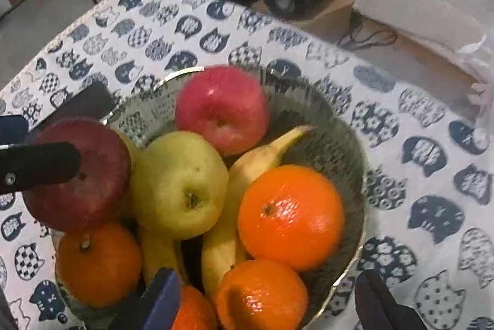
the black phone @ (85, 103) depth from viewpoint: 33.4 cm.
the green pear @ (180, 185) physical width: 5.8 cm.
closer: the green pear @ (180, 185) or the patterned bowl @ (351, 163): The green pear.
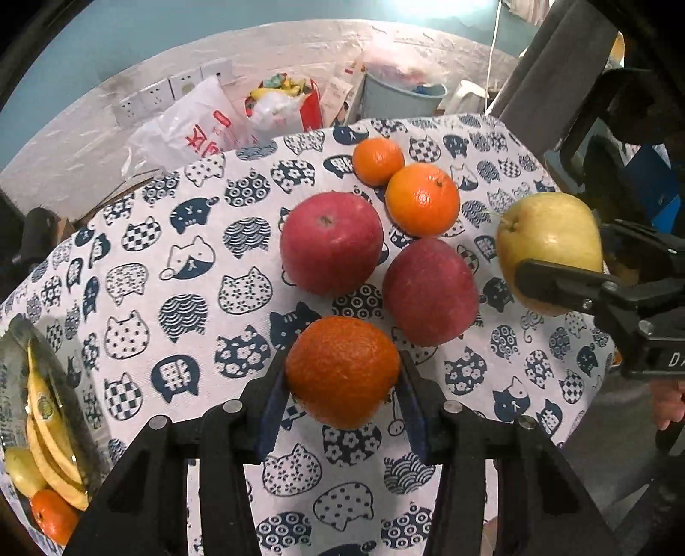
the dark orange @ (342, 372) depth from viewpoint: 8.7 cm.
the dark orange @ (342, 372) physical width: 4.2 cm.
